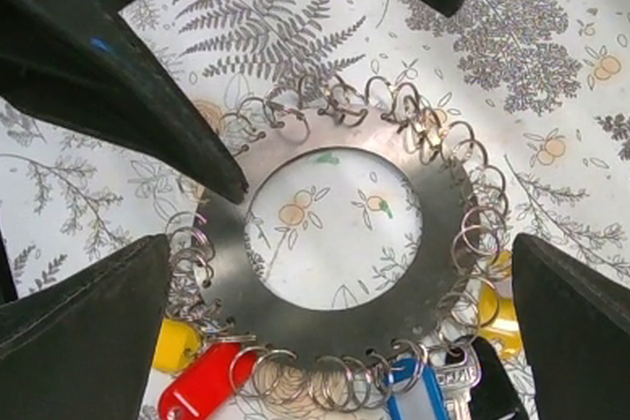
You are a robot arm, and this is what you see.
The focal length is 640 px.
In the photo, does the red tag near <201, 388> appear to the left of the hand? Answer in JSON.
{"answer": true}
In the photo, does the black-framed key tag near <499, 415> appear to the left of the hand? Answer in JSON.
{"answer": false}
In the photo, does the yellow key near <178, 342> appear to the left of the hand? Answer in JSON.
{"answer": true}
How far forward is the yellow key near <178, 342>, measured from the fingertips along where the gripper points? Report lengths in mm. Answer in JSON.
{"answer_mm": 44}
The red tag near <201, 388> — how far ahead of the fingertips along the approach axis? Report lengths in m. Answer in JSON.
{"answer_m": 0.021}
